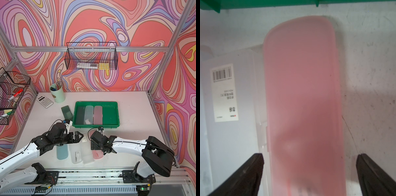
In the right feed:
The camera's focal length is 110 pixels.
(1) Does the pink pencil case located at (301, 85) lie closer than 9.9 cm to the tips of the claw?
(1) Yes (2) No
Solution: (1) Yes
